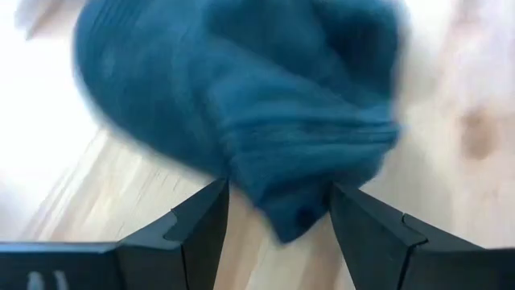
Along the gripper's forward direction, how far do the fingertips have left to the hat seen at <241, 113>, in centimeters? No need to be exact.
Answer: 2 cm
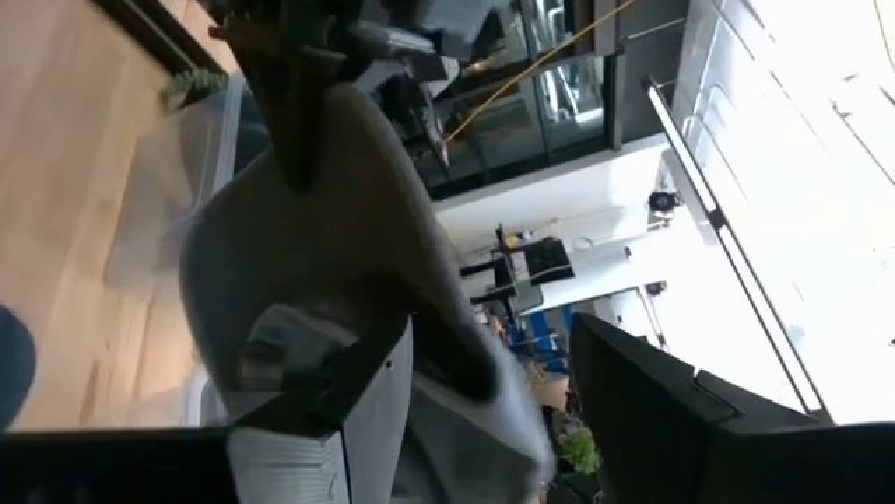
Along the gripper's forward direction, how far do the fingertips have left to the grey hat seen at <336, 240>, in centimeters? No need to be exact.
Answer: 10 cm
